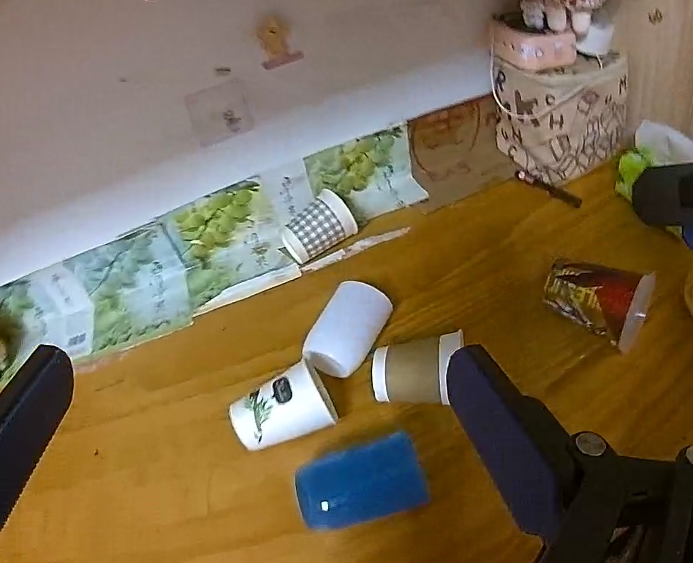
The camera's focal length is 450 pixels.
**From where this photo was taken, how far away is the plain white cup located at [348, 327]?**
44.5 cm

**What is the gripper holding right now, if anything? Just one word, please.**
Nothing

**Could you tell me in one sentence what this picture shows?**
Several cups of different colours and patterns lie on their sides on a wooden table, with dark gripper fingers reaching in from the edges.

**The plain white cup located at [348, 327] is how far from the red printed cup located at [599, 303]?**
25.2 cm

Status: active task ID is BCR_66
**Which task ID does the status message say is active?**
The active task ID is BCR_66.

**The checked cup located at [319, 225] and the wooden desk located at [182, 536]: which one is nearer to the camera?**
the wooden desk

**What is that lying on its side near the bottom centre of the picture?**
A blue cup

